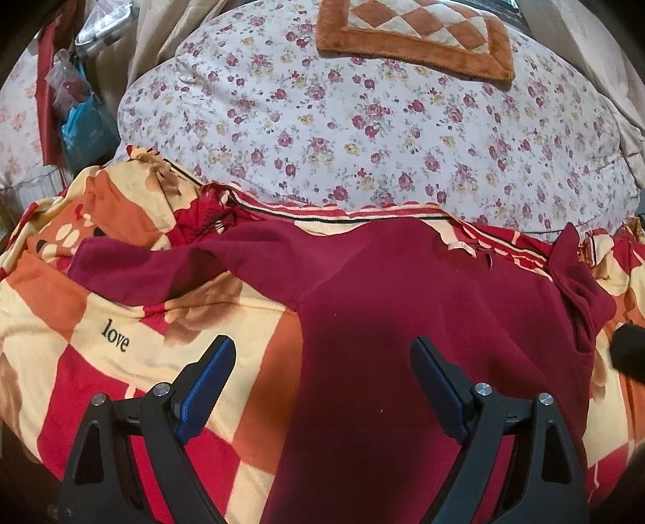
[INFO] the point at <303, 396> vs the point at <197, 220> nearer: The point at <303, 396>
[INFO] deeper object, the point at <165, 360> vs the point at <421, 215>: The point at <421, 215>
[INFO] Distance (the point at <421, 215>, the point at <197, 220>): 371 millimeters
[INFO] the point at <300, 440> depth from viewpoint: 144 millimeters
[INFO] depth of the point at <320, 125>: 386 millimeters
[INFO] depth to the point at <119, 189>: 314 millimeters
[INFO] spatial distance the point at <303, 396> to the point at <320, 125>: 412 millimeters
